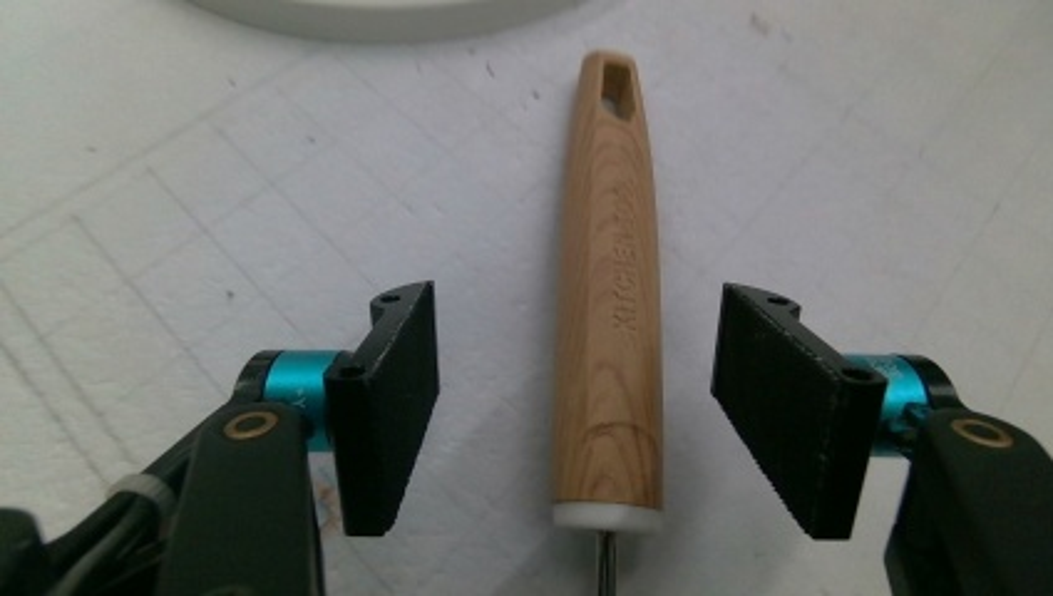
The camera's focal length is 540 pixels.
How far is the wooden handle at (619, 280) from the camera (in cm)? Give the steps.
Real span ≈ 2.1 cm
Edge pixels: (560, 280), (659, 280)
Span in pixels = 659 − 560 = 99 px
Distance from the camera = focal length × real span ÷ span in pixels = 540 × 2.1 ÷ 99 = 11.5 cm
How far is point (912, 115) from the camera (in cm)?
16.6
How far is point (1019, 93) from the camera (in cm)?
17.4
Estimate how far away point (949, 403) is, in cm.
7.3
